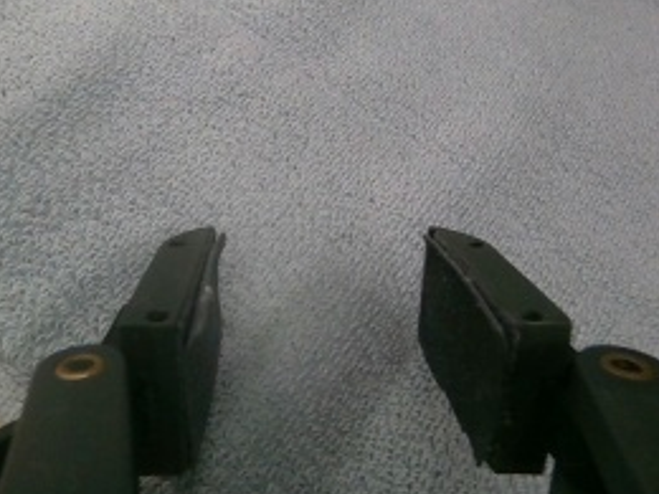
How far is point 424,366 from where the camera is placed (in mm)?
119

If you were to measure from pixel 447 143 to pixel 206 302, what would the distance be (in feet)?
0.355

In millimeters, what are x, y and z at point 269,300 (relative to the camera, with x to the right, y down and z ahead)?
(-13, 11, 115)

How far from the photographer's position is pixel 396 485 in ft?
0.331

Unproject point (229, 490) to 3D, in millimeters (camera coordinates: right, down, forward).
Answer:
(-17, 41, 92)

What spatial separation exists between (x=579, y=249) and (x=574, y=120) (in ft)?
0.166

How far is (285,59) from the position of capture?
163 millimetres

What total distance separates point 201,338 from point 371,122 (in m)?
0.102

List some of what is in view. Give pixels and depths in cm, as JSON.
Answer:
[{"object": "cloth", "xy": [328, 87], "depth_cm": 16.4}]

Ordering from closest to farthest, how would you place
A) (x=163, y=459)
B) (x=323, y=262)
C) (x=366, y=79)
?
1. (x=163, y=459)
2. (x=323, y=262)
3. (x=366, y=79)

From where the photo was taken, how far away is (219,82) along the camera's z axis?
0.149 metres

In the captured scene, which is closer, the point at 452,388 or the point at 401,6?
the point at 452,388

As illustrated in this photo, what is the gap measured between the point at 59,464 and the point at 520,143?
164 mm

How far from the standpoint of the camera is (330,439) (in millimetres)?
101

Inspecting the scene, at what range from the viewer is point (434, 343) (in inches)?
3.91

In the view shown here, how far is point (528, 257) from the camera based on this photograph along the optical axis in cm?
15.7

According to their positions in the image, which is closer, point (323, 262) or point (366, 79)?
point (323, 262)

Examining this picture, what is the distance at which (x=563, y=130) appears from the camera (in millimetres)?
189
